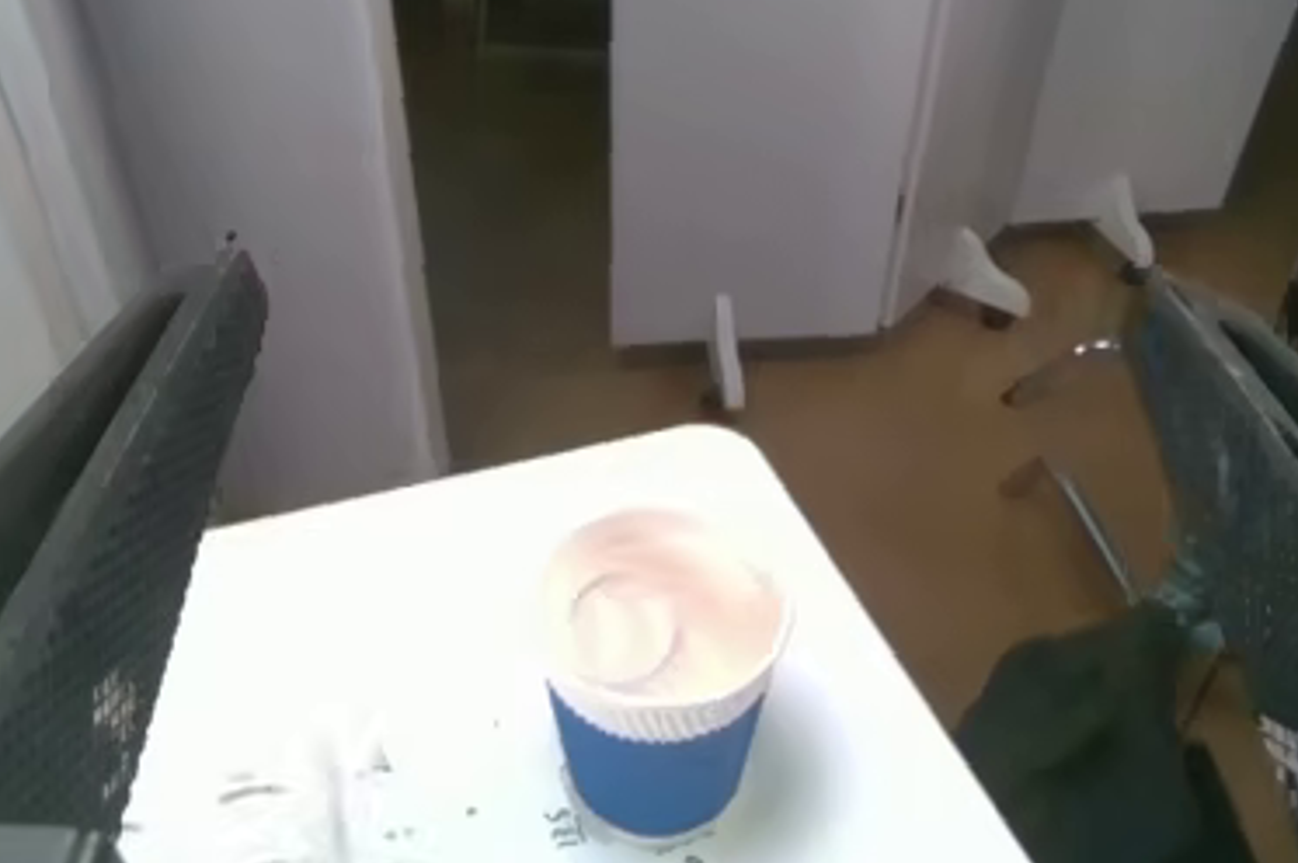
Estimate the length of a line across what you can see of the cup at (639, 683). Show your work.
Real span ≈ 9.9 cm
Endpoints: (595, 817), (694, 520)
Span in the image = √((694 − 595)² + (817 − 520)²) = 313 px
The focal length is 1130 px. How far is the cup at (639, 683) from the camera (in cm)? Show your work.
Distance = focal length × real span ÷ span in the image = 1130 × 9.9 ÷ 313 = 35.7 cm
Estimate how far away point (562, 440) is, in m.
1.578
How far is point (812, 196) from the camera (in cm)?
153.2
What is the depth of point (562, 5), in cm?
270.2
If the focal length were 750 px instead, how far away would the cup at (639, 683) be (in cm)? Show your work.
Distance = focal length × real span ÷ span in the image = 750 × 9.9 ÷ 313 = 23.7 cm
